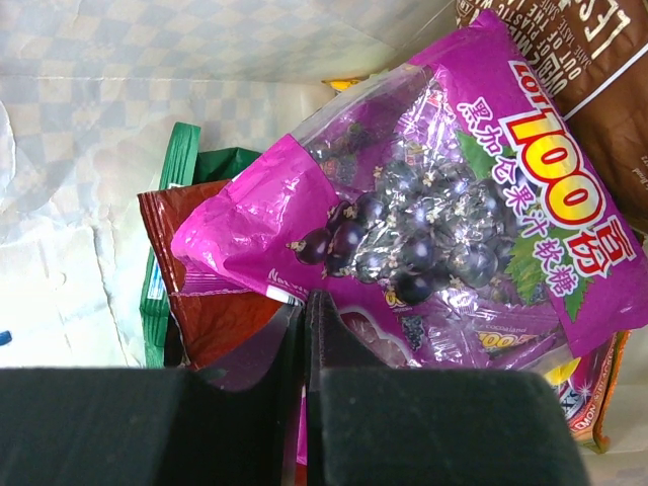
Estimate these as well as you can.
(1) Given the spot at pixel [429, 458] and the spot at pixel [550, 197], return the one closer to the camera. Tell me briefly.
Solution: The spot at pixel [429, 458] is closer.
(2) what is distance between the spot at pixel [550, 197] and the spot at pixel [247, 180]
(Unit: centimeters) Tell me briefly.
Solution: Approximately 10.4 cm.
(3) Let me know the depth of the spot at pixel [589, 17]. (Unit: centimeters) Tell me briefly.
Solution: The depth is 12.4 cm.
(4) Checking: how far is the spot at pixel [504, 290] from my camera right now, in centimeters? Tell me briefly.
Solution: 14.2 cm from the camera.
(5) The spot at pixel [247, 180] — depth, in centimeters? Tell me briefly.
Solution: Depth: 12.8 cm.
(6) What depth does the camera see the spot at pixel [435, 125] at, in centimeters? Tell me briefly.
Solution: Roughly 13.8 cm from the viewpoint.
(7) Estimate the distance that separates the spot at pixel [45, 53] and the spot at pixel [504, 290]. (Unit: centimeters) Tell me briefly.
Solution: I'd say 18.2 cm.
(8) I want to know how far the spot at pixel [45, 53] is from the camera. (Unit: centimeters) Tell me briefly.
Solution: Maybe 13.6 cm.
